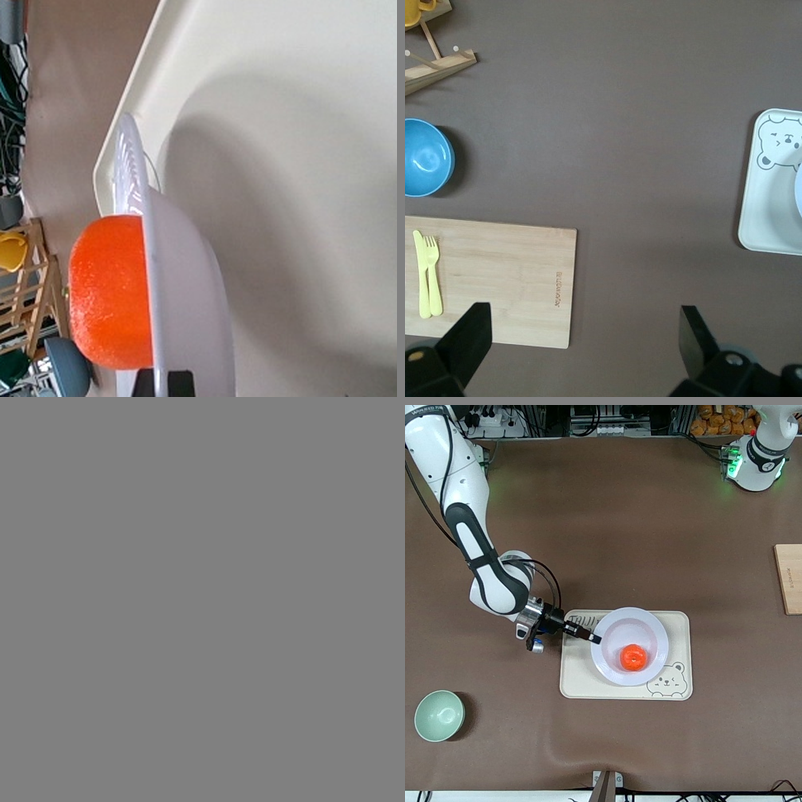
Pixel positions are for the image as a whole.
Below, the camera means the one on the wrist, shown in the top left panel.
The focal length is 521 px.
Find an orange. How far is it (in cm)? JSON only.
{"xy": [107, 289], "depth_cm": 19.6}
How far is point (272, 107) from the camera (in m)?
0.191
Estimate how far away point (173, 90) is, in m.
0.264
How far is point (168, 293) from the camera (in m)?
0.165
